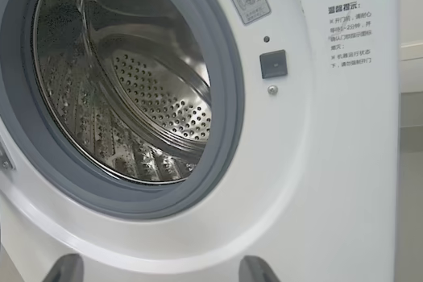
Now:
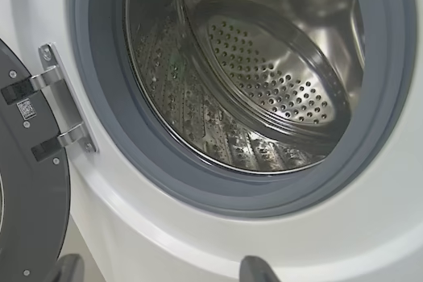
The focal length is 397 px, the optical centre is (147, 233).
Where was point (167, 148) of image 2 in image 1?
[77, 164]
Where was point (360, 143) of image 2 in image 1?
[217, 155]
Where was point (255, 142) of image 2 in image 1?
[159, 158]
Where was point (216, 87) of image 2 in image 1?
[123, 111]
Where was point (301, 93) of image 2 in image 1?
[195, 116]
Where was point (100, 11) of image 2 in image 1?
[10, 49]
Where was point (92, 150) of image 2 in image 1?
[9, 167]
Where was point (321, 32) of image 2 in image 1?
[203, 67]
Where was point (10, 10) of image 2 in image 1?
out of view
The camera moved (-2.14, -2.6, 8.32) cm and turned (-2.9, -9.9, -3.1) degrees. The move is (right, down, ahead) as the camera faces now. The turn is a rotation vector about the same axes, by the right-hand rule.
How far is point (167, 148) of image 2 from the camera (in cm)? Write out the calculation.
Match in image 1: (77, 164)
Lens distortion: small
Corrected for the turn = (77, 164) rotated by (2.9, 9.9, 3.1) degrees = (150, 142)
Parallax in x = 150 - 167 = -17 px
Pixels from centre = 150 - 147 = 3 px
Depth = (focal length * move right - pixels from centre * move ahead) / parallax = (397 * (-2.14) - 3 * 8.32) / (-17) = (-849.58 - 24.96) / (-17) = -874.54 / (-17) = 51.4 cm
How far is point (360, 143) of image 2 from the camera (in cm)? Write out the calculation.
Match in image 1: (217, 155)
Lens distortion: small
Corrected for the turn = (217, 155) rotated by (2.9, 9.9, 3.1) degrees = (297, 136)
Parallax in x = 297 - 360 = -63 px
Pixels from centre = 297 - 147 = 150 px
Depth = (focal length * move right - pixels from centre * move ahead) / parallax = (397 * (-2.14) - 150 * 8.32) / (-63) = (-849.58 - 1248) / (-63) = -2097.58 / (-63) = 33.3 cm
